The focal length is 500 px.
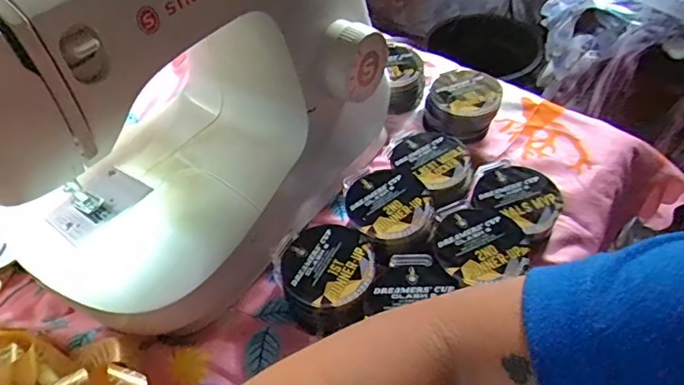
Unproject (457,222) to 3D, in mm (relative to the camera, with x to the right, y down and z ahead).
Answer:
(97, 25, 425)

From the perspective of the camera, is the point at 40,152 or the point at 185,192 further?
the point at 185,192

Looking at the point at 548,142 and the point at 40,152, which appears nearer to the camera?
the point at 40,152

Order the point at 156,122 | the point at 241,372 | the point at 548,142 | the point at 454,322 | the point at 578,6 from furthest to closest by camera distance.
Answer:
1. the point at 578,6
2. the point at 548,142
3. the point at 156,122
4. the point at 241,372
5. the point at 454,322

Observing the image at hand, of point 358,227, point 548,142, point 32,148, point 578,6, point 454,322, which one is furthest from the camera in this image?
point 578,6

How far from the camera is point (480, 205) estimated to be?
1.448 feet

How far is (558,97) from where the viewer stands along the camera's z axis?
1078 millimetres

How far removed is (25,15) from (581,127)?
1.652 feet

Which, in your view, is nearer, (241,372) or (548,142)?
(241,372)

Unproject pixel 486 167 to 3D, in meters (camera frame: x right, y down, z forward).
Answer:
(0.135, -0.023, 0.470)

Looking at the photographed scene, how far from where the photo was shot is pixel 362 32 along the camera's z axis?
1.378 ft

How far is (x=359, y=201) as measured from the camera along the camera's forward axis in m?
0.44

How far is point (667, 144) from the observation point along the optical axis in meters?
1.01

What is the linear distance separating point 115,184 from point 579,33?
89.8cm

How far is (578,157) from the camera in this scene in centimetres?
50.8

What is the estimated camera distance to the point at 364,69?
0.43 meters

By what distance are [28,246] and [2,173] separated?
9.8cm

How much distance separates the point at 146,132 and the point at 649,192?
52.6cm

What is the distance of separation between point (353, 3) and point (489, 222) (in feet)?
0.78

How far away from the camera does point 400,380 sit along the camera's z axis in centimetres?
18.0

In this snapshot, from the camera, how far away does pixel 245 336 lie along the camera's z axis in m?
0.40

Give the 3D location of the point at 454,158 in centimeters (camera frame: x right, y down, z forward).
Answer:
(10.7, -3.2, 48.1)

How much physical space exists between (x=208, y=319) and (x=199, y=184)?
4.47 inches
